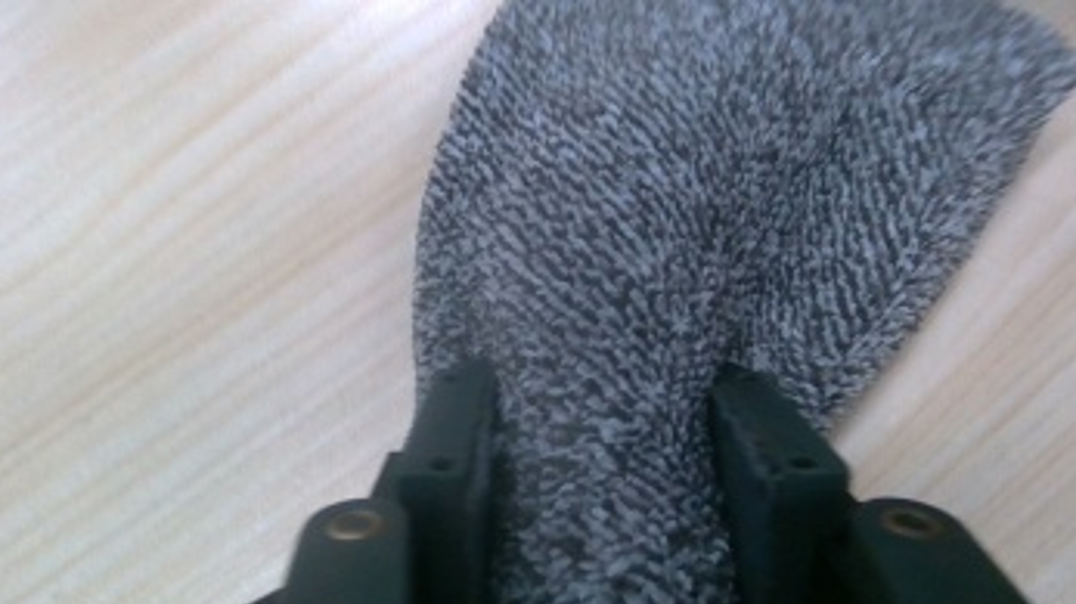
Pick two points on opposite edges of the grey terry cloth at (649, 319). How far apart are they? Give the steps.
Physical size ≈ 7.2 cm
Endpoints: (418, 229), (851, 399)
Size in the image = √((851 − 418)² + (399 − 229)²) = 465 px
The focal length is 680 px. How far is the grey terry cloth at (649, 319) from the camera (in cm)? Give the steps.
Depth = focal length × physical size / size in the image = 680 × 7.2 / 465 = 10.5 cm
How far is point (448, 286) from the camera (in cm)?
10.4
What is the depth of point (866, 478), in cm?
12.0
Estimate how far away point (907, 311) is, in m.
0.102
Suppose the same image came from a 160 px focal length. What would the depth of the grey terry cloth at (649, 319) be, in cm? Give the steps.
Depth = focal length × physical size / size in the image = 160 × 7.2 / 465 = 2.5 cm
